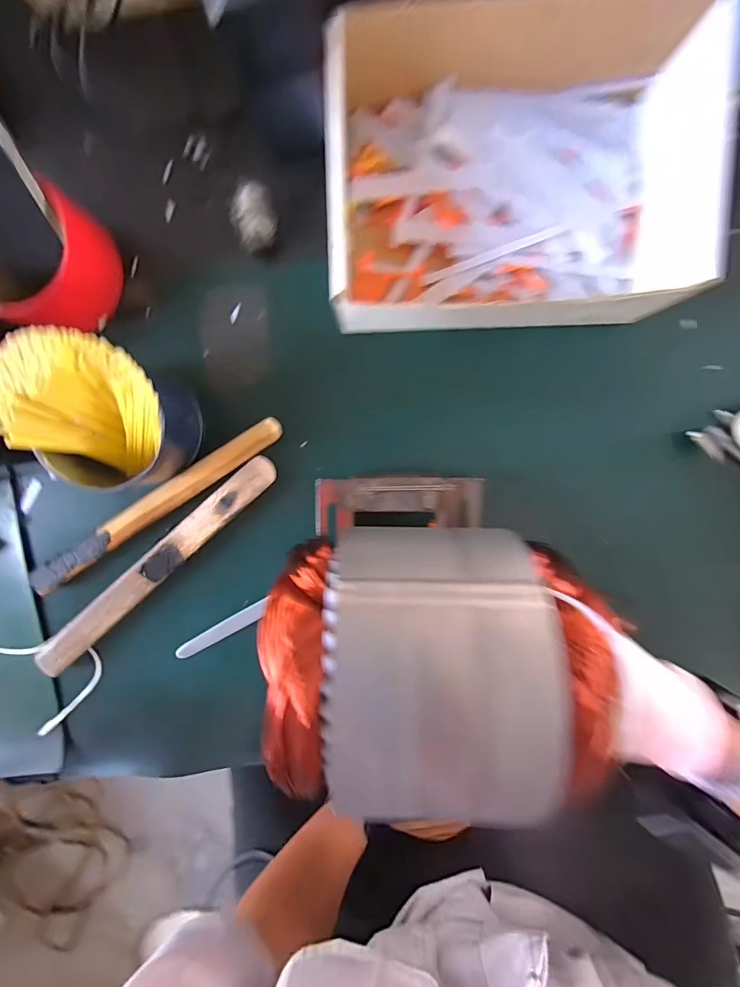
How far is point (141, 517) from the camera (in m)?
0.359
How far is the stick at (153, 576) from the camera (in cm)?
36.9
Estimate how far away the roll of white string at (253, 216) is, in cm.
33.6
